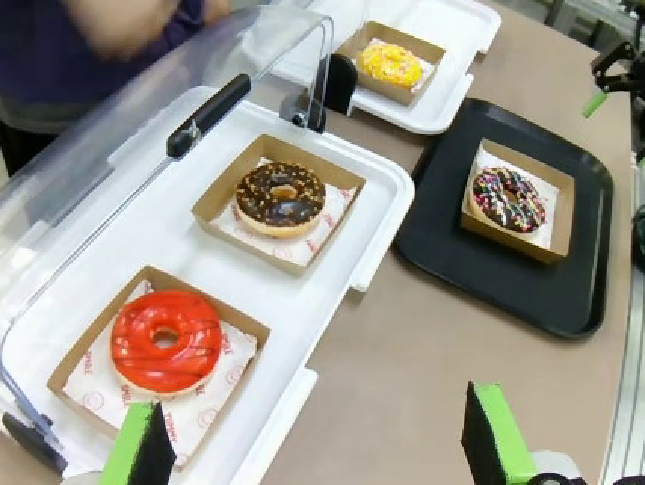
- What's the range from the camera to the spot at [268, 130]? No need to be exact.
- About 0.64 m
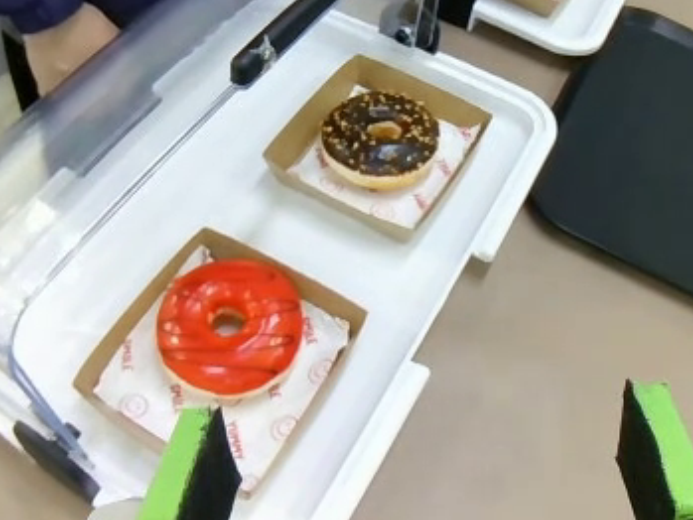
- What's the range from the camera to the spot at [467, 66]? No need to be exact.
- About 0.61 m
